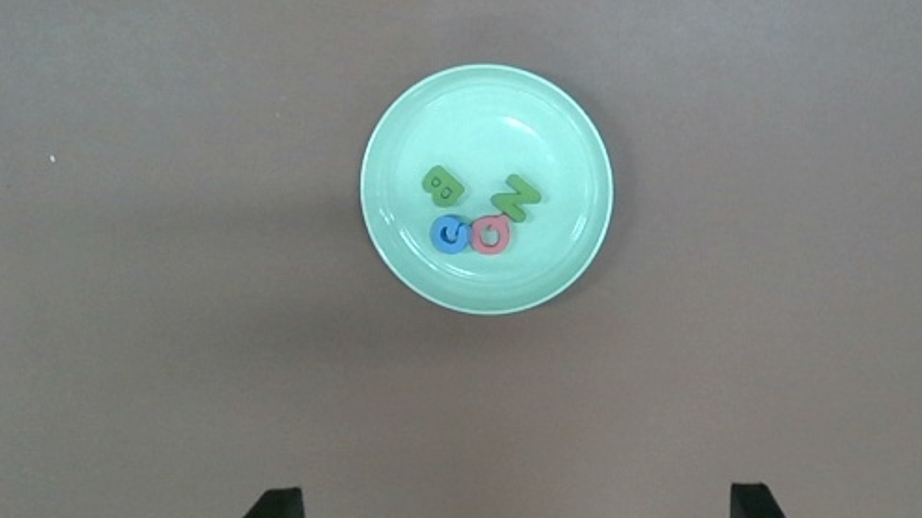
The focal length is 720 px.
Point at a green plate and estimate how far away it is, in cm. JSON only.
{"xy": [484, 182], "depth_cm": 58.2}
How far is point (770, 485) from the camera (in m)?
0.635
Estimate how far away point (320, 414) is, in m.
0.630
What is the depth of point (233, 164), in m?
0.589
